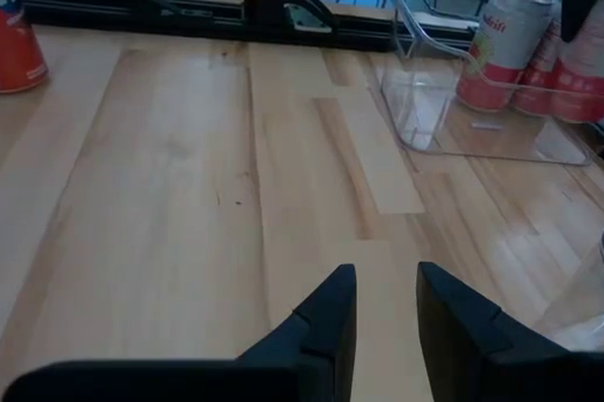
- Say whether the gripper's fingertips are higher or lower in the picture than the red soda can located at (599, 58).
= lower
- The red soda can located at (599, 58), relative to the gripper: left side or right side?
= right
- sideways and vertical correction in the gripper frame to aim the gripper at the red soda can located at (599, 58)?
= 22.8 cm right, then 6.7 cm up
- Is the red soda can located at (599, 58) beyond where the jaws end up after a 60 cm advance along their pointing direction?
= no
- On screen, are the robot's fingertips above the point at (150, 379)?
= yes
